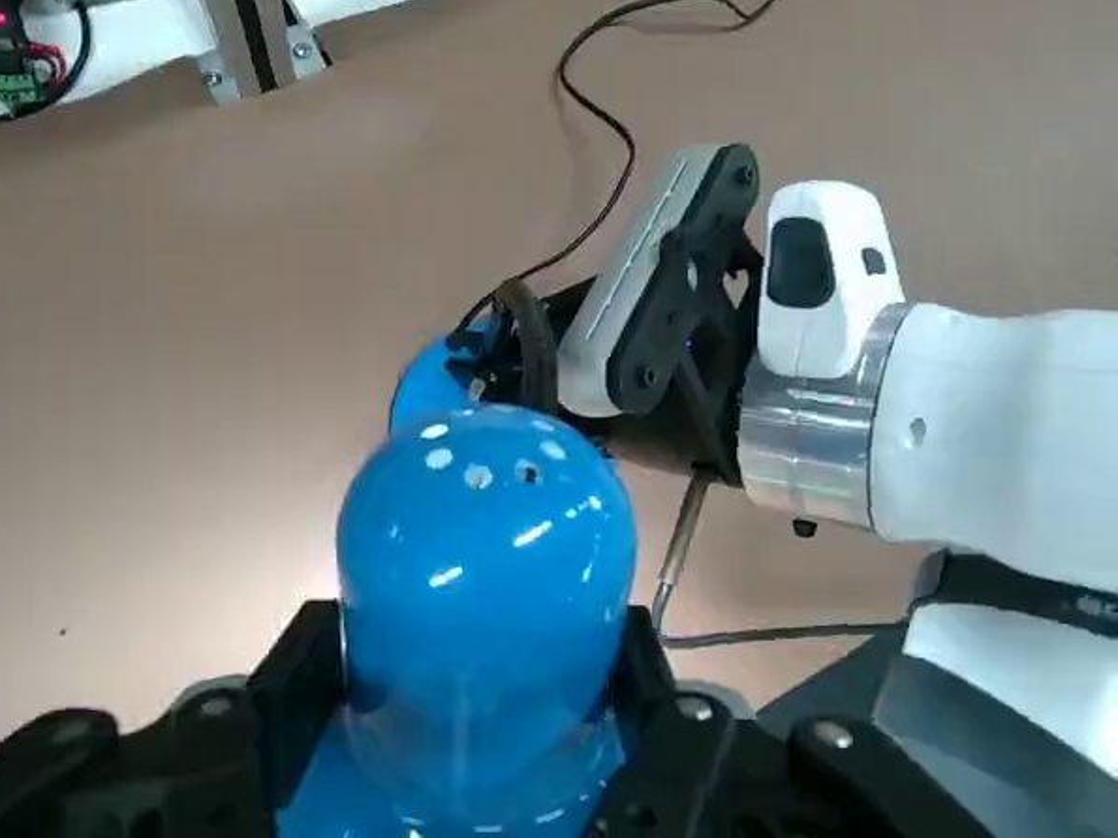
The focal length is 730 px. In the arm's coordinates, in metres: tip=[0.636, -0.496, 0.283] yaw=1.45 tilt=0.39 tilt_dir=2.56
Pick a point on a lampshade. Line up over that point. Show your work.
Lampshade: at (481, 602)
Spot straight below the gripper: (481, 633)
Offset right in the image: about -0.005 m
Offset up in the image: about 0.009 m
Image right, in the arm's axes = (cos(yaw), sin(yaw)) = (cos(1.45), sin(1.45)) = (0.121, 0.993)
Image up, in the arm's axes = (-sin(yaw), cos(yaw)) = (-0.993, 0.121)
Move = offset right * image right + offset up * image up = -0.005 * (0.121, 0.993) + 0.009 * (-0.993, 0.121) = (-0.010, -0.004) m
New position = tip + move = (0.636, -0.496) + (-0.010, -0.004) = (0.626, -0.500) m
Length of the move = sqrt((-0.010)^2 + (-0.004)^2) = 0.011 m
Lined up already (within 0.02 m)? 0.011 < 0.02, so yes
